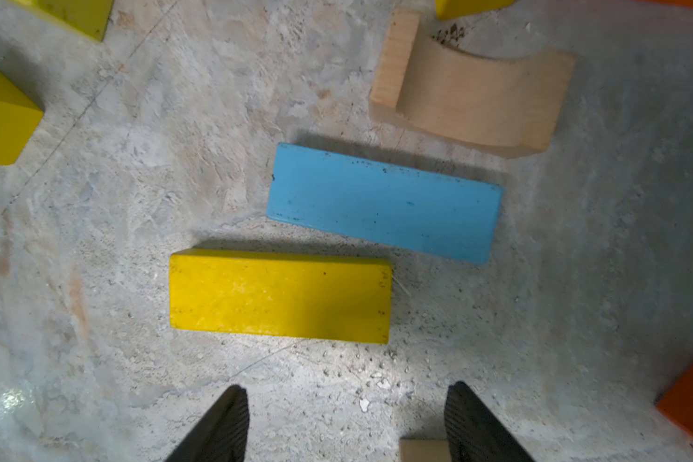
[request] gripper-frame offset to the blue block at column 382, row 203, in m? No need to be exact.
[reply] right 0.02 meters / up 0.04 meters / forward 0.05 meters
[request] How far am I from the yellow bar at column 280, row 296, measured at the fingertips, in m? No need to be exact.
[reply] approx. 0.05 meters
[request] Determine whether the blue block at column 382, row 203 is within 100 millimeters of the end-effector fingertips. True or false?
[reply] true
